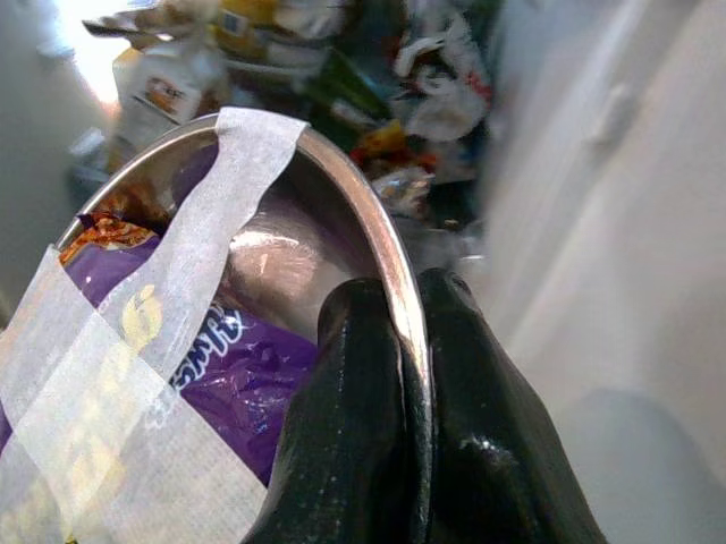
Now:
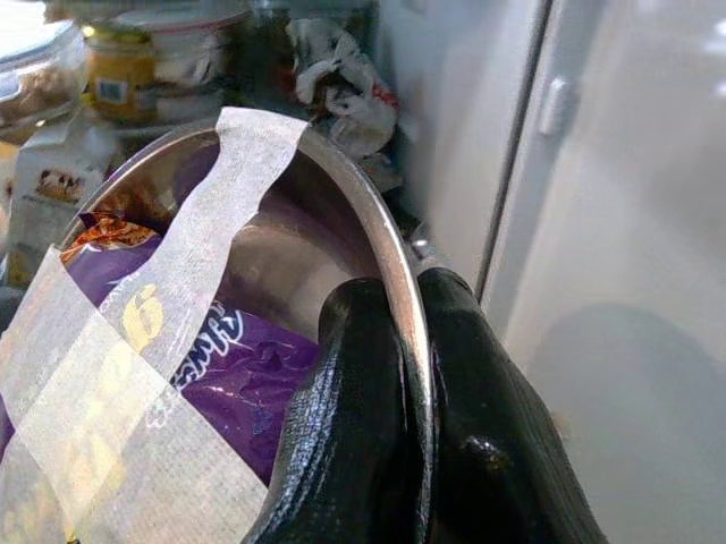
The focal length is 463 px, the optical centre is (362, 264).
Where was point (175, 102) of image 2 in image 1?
[286, 49]
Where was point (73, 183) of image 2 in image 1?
[176, 95]
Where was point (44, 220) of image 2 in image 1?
[146, 123]
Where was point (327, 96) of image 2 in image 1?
[421, 74]
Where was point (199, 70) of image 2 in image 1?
[317, 25]
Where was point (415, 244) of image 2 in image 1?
[462, 242]
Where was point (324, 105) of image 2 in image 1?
[416, 82]
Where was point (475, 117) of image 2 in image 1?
[555, 124]
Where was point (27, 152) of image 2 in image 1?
[146, 58]
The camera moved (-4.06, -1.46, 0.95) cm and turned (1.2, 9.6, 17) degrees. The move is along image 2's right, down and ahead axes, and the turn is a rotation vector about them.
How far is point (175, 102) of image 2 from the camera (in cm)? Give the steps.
In image 1: (286, 49)
Lens distortion: small
With the camera's turn undone = (286, 49) rotated by (-1.2, -9.6, -17) degrees = (143, 94)
Shift in x = 143 - 175 = -32 px
Pixels from centre = 143 - 362 = -219 px
Depth = (focal length * move right - pixels from centre * move ahead) / shift = (463 * (-4.06) - (-219) * 0.95) / (-32) = (-1879.78 - (-208.05)) / (-32) = -1671.73 / (-32) = 52.2 cm
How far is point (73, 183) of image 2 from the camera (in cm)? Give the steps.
In image 1: (176, 95)
Lens distortion: small
With the camera's turn undone = (176, 95) rotated by (-1.2, -9.6, -17) degrees = (36, 169)
Shift in x = 36 - 73 = -37 px
Pixels from centre = 36 - 362 = -326 px
Depth = (focal length * move right - pixels from centre * move ahead) / shift = (463 * (-4.06) - (-326) * 0.95) / (-37) = (-1879.78 - (-309.7)) / (-37) = -1570.08 / (-37) = 42.4 cm
